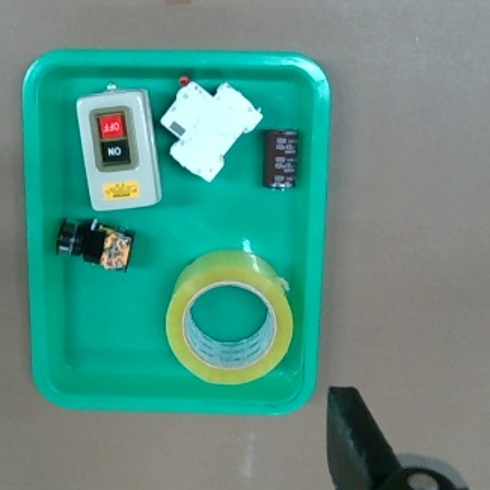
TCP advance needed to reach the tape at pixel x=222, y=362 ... 13.8 in.
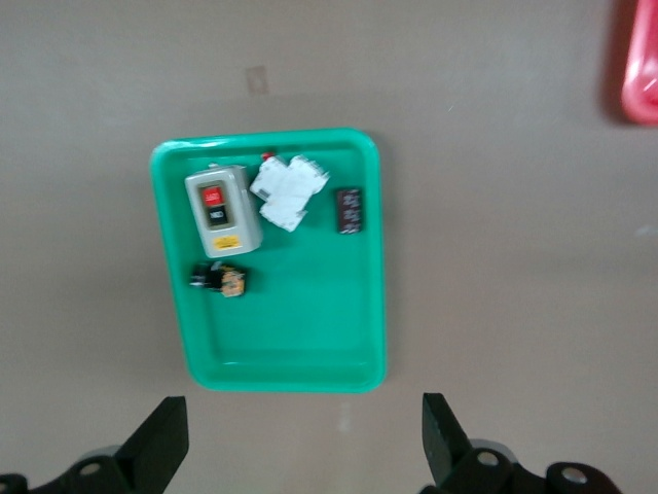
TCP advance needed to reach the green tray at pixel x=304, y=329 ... 14.2 in.
